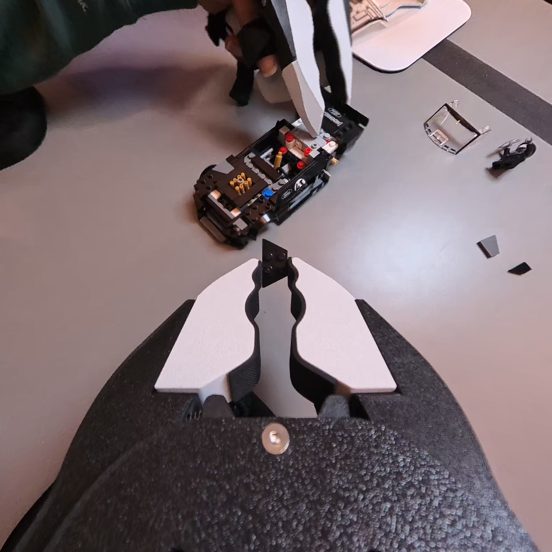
Checking the small black wedge plate at <272, 262> against the surface at <343, 249>, the one with less depth is the small black wedge plate at <272, 262>.
The small black wedge plate at <272, 262> and the half-built car at <268, 179> are 96 mm apart.
The estimated depth of the half-built car at <268, 179> from the camera is 201 mm.
